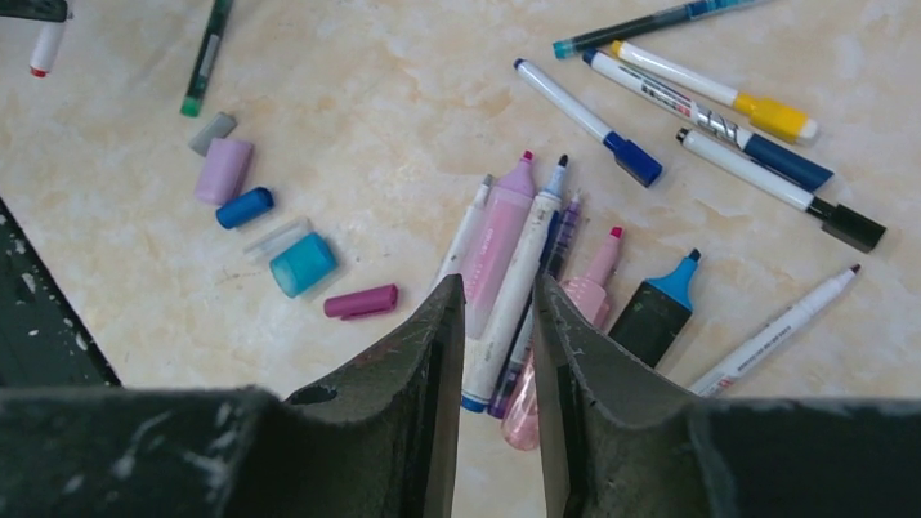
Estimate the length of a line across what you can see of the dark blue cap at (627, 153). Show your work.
True size ≈ 3.4 cm
Edges: (606, 136), (656, 178)
Size in pixels = sqrt((656 - 606)^2 + (178 - 136)^2) = 65 px
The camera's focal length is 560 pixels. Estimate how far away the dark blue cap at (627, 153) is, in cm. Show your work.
Depth = focal length * true size / size in pixels = 560 * 3.4 / 65 = 29.3 cm
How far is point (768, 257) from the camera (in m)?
0.27
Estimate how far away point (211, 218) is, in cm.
35.0
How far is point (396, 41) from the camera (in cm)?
35.2
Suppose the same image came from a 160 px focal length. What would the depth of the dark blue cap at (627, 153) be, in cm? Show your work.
Depth = focal length * true size / size in pixels = 160 * 3.4 / 65 = 8.4 cm
